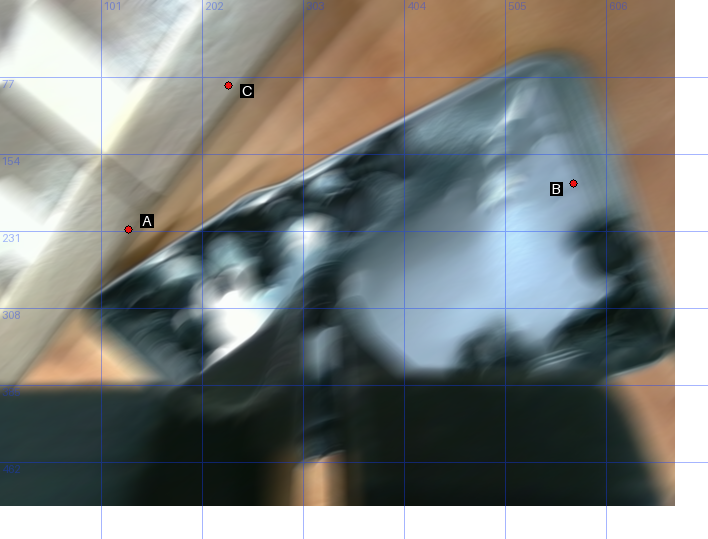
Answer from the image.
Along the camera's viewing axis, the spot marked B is 136 mm out.
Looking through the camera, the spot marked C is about 112 mm away.
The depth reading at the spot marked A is 140 mm.
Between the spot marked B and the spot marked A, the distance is 137 mm.
